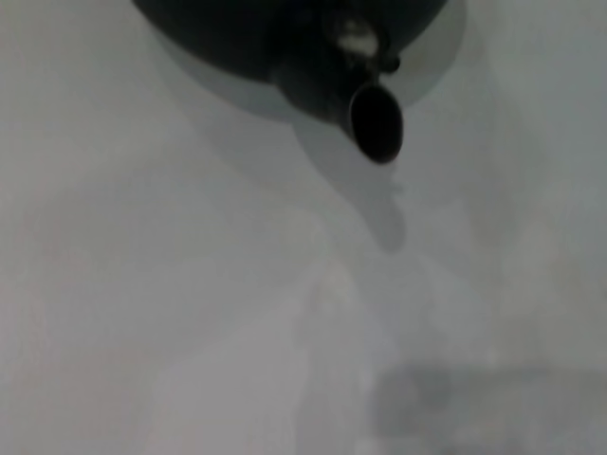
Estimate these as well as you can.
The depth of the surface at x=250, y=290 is 0.195 metres.
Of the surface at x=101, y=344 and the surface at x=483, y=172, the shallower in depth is the surface at x=101, y=344.
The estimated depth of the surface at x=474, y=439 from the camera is 0.199 metres.
